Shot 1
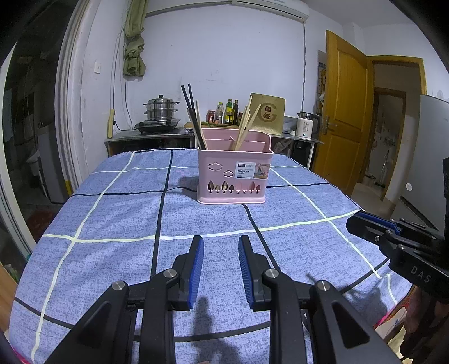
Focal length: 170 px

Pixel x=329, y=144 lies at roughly 1.4 m from the camera.
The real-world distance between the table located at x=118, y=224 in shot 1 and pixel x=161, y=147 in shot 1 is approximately 1.2 m.
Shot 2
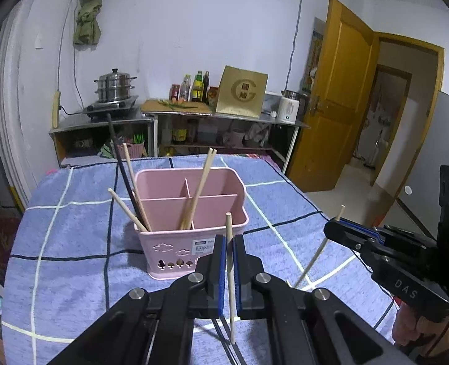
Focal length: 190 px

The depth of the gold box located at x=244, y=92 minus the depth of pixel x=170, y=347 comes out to 1.0 m.
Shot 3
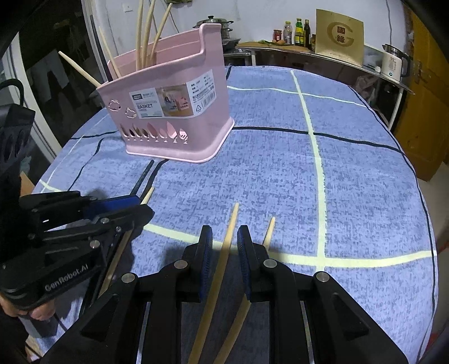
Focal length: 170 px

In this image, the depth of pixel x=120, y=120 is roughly 0.2 m.
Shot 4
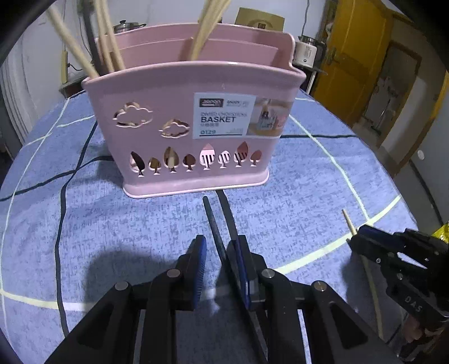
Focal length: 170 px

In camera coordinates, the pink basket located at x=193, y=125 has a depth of 0.1 m.
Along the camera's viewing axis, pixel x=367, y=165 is 0.2 m out.
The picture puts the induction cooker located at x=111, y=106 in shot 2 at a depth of 0.9 m.
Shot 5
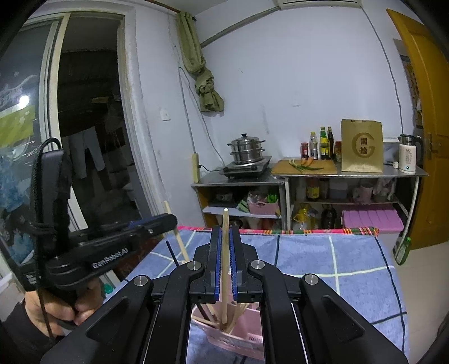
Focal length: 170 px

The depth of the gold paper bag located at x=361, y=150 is 0.7 m.
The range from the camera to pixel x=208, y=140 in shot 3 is 0.2 m.
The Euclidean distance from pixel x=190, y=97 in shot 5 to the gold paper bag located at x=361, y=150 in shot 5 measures 1.4 m.
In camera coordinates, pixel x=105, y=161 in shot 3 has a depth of 0.2 m.
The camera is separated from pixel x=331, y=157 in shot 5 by 1.2 m.
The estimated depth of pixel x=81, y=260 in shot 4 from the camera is 0.1 m.
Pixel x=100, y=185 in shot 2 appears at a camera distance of 0.4 m.
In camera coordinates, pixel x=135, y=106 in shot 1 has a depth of 1.4 m.
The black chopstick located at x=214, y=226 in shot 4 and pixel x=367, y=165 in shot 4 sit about 0.3 m from each other.
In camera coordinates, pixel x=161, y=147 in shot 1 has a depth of 1.3 m.
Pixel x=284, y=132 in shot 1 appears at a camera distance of 1.5 m.
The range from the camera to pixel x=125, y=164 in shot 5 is 2.8 m.
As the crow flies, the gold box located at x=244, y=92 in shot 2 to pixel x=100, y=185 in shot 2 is 1.0 m.
